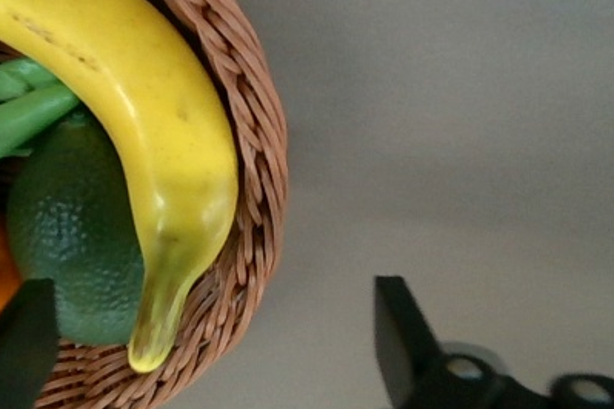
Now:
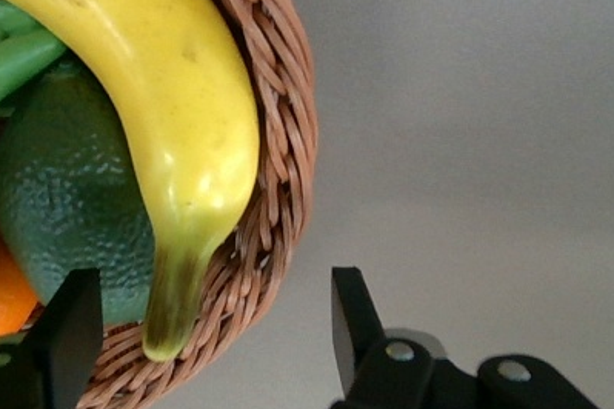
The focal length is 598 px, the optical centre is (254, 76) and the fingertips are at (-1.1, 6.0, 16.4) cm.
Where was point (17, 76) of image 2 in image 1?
[38, 122]
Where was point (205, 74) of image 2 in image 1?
[194, 132]
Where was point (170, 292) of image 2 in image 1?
[154, 315]
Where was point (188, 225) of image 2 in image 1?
[173, 258]
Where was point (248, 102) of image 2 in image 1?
[230, 156]
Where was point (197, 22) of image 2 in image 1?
[191, 87]
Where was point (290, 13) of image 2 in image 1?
[267, 84]
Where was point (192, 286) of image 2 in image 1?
[173, 310]
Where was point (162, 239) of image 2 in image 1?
[150, 270]
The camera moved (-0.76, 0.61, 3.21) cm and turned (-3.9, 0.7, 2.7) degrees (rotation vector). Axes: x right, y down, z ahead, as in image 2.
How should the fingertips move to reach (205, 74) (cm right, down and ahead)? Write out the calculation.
Match in image 1: (194, 132)
Lens distortion: small
Corrected for the turn = (194, 132) rotated by (3.9, -0.7, -2.7) degrees = (189, 94)
Shift in y = 94 - 74 = 20 px
Pixels from centre = 94 - 76 = 18 px
Depth = (focal length × move down - pixels from centre × move ahead) / shift = (598 × 0.61 - 18 × 3.21) / 20 = (364.78 - 57.78) / 20 = 307 / 20 = 15.3 cm
Right of the camera = (x - centre x) × depth / focal length = (205 - 254) × 15.3 / 598 = -1.3 cm
Down from the camera = (y - centre y) × depth / focal length = (74 - 76) × 15.3 / 598 = -0.1 cm
From the fingertips = (right, down, depth) - fingertips = (-1.3, -0.1, 15.3) - (-1.1, 6.0, 16.4) = (-0.2, -6.1, -1.1) cm
Between the fingers? no
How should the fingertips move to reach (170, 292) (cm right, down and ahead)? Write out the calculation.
Match in image 1: (154, 315)
Lens distortion: small
Corrected for the turn = (154, 315) rotated by (3.9, -0.7, -2.7) degrees = (159, 274)
Shift in y = 274 - 292 = -18 px
Pixels from centre = 274 - 76 = 198 px
Depth = (focal length × move down - pixels from centre × move ahead) / shift = (598 × 0.61 - 198 × 3.21) / (-18) = (364.78 - 635.58) / (-18) = -270.8 / (-18) = 15.0 cm
Right of the camera = (x - centre x) × depth / focal length = (170 - 254) × 15.0 / 598 = -2.1 cm
Down from the camera = (y - centre y) × depth / focal length = (292 - 76) × 15.0 / 598 = 5.4 cm
From the fingertips = (right, down, depth) - fingertips = (-2.1, 5.4, 15.0) - (-1.1, 6.0, 16.4) = (-1.0, -0.6, -1.4) cm
Between the fingers? yes
